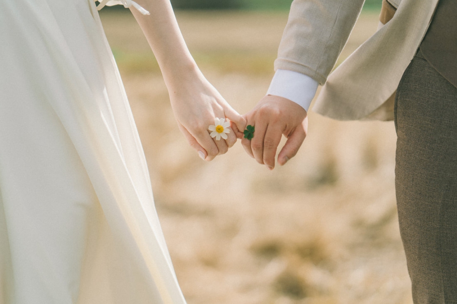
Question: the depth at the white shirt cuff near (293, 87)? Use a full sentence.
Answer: The picture puts the white shirt cuff near (293, 87) at a depth of 39 inches.

